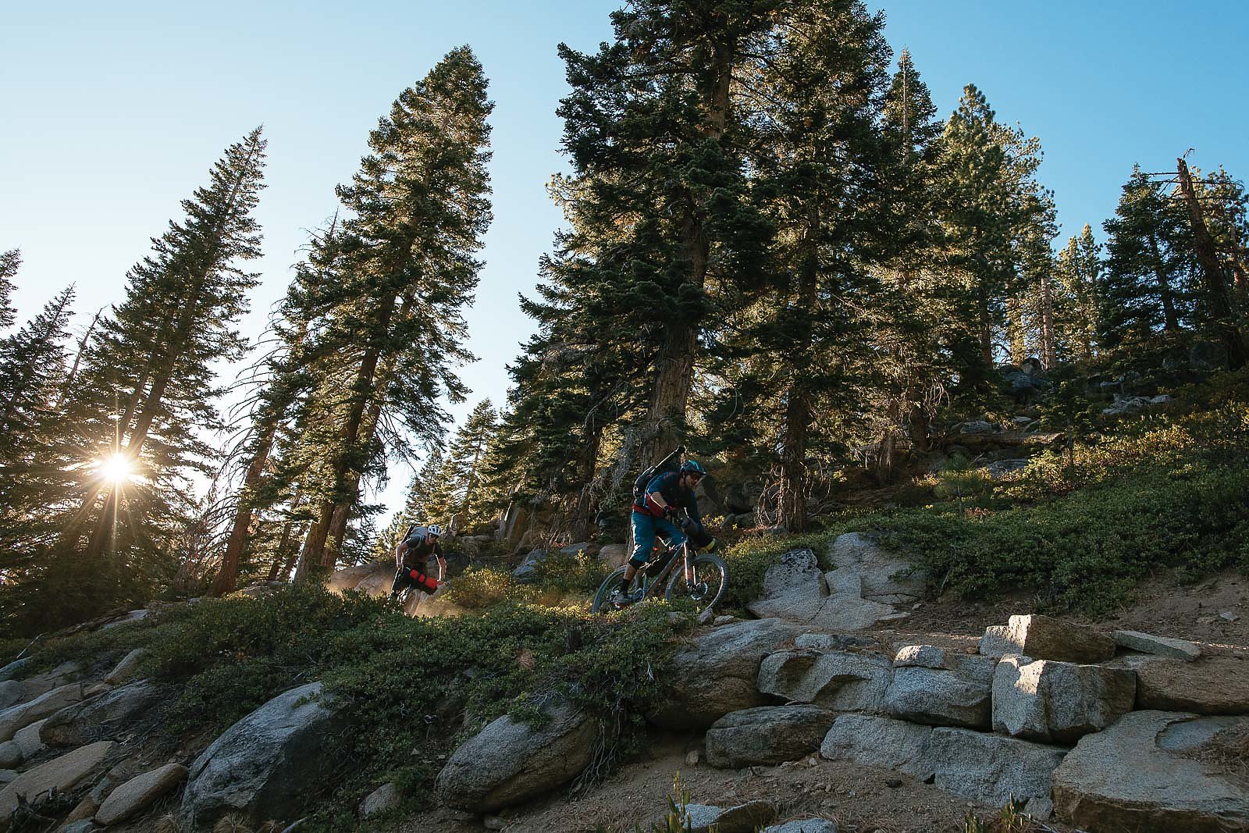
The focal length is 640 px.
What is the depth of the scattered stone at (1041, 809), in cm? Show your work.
Edges: (1023, 808), (1054, 808)
Actual span ~ 20.6 cm
Apparent span = 1054 - 1023 = 31 px
Depth = focal length * actual span / apparent span = 640 * 20.6 / 31 = 425.3 cm
